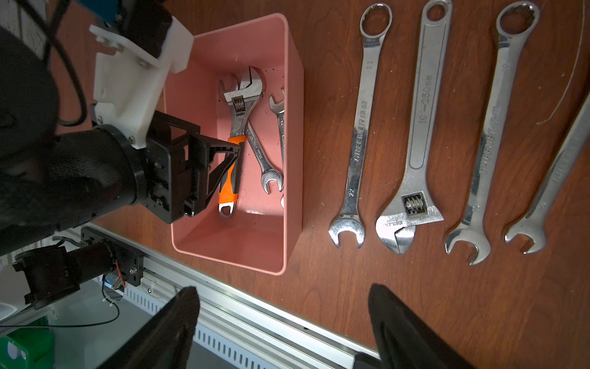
Operator: How long is a straight line from the fingertips to the adjustable wrench near x=412, y=209?
Robot: approx 19.0 cm
Operator: How far is it, along the gripper's heading, from the fingertips to the storage box near x=253, y=240?
Robot: Roughly 15.1 cm ahead of the tips.
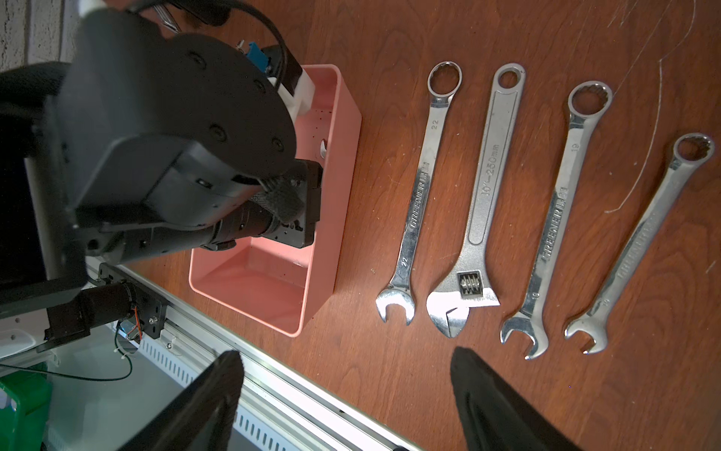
Operator: How long is a straight line from the fingertips to the adjustable wrench near x=464, y=290?
Robot: approx 18.8 cm
Operator: How far is it, along the gripper's heading, from the fingertips to the combination wrench near x=589, y=321?
Robot: Roughly 9.7 cm ahead of the tips.
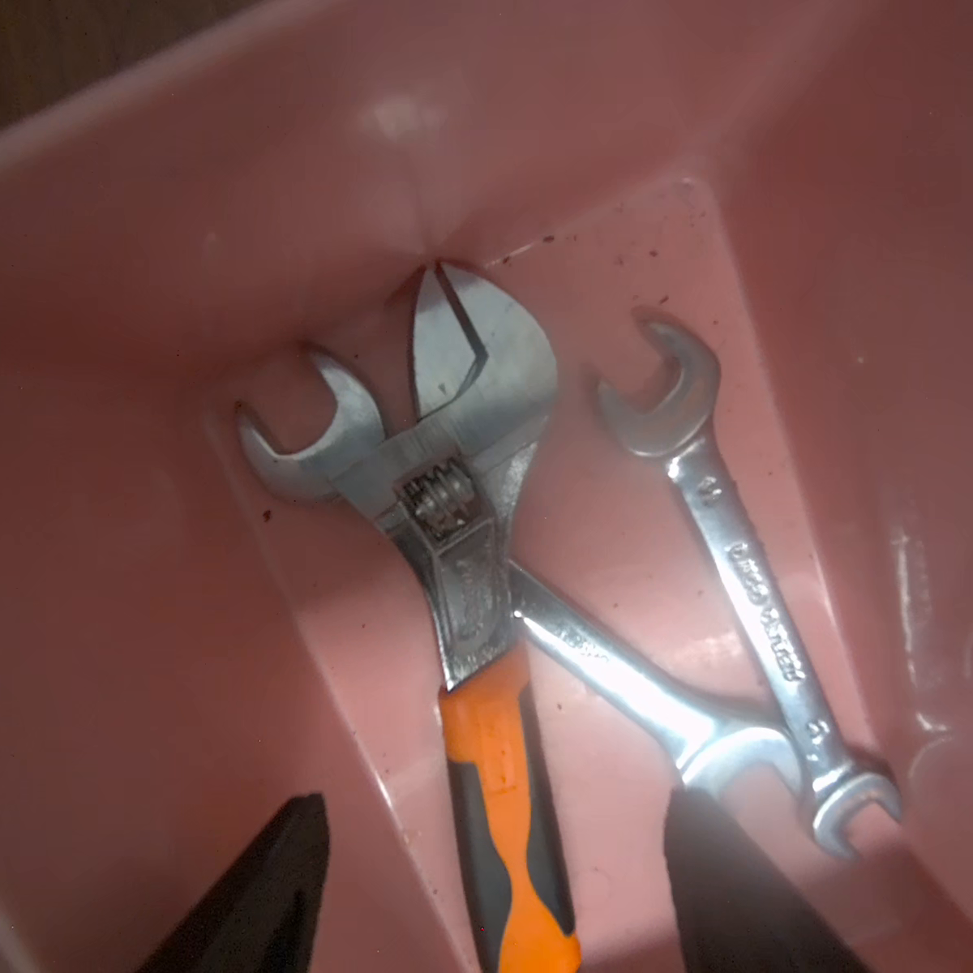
Operator: How long is a straight line from the fingertips to the long adjustable wrench near x=435, y=481?
Robot: approx 6.7 cm
Operator: How far is it, along the gripper's heading, from the fingertips to the small open-end wrench near x=667, y=434?
Robot: Roughly 6.8 cm ahead of the tips.
